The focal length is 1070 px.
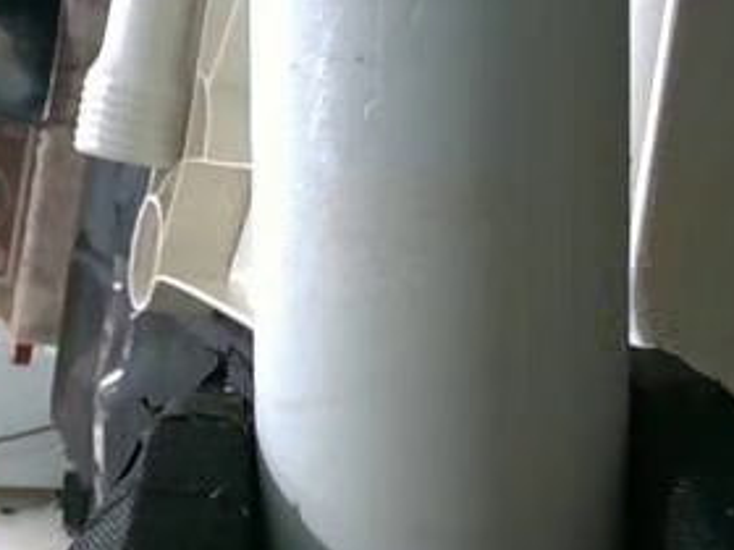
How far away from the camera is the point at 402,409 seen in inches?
2.79

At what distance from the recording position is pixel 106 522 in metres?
0.071

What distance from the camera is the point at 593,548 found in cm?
7.4

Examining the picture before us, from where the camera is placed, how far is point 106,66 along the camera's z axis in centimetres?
45.6

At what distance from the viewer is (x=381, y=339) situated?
71 mm

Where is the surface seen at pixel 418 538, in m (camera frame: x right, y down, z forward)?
(0.003, 0.017, 0.070)

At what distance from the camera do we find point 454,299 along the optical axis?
7.1 cm

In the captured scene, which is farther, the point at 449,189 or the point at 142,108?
the point at 142,108

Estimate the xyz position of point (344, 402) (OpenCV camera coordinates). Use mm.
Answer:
(-2, 9, 72)

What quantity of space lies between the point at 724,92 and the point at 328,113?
123mm

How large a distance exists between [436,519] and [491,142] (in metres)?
0.025

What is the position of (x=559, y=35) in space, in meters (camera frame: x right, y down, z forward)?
(0.013, -0.017, 0.074)

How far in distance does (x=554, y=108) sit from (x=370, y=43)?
0.013 metres

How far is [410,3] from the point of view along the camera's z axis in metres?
0.072

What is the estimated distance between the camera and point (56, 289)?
3.695 feet

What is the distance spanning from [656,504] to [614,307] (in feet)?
0.046

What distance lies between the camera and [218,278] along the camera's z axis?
47.2 centimetres

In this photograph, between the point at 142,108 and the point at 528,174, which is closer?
the point at 528,174

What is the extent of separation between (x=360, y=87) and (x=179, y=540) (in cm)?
3.2

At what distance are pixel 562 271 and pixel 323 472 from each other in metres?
0.021
